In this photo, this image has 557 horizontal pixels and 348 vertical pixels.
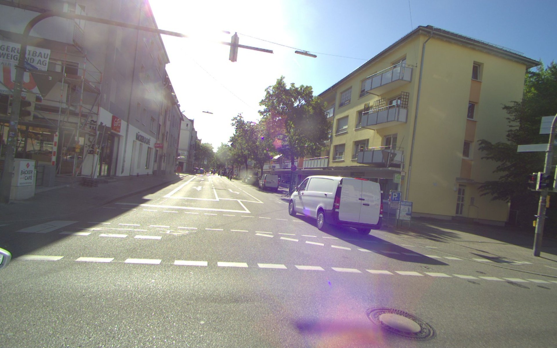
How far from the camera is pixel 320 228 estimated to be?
33.3 feet

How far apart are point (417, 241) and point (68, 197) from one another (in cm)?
1309

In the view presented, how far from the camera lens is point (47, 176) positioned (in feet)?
36.1

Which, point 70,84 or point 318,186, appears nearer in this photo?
point 318,186

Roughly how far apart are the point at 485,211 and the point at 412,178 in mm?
6743

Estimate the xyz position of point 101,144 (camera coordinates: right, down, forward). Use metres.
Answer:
(-8.72, -1.75, 14.06)

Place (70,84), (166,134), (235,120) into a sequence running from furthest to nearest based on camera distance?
(235,120) → (166,134) → (70,84)

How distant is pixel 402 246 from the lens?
928 centimetres

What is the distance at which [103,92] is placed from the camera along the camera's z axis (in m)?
14.8

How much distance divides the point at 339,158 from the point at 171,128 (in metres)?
25.0

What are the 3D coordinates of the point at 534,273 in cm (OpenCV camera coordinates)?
(675, 234, 757)

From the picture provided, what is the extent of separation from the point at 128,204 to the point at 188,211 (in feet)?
8.67

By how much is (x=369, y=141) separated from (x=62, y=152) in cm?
2092

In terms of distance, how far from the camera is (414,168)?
19.5 m

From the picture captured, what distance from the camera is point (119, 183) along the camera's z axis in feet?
61.3

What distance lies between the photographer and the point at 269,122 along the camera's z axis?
25.7 m

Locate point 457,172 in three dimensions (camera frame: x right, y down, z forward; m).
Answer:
(12.61, -0.62, 20.37)

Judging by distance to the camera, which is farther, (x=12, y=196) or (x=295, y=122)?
(x=295, y=122)

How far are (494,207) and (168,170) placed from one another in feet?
128

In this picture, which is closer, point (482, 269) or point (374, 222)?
point (482, 269)

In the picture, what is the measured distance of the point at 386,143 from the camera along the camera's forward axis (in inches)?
927

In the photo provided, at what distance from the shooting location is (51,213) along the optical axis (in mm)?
7882

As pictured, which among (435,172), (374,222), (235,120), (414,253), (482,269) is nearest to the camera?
(482,269)
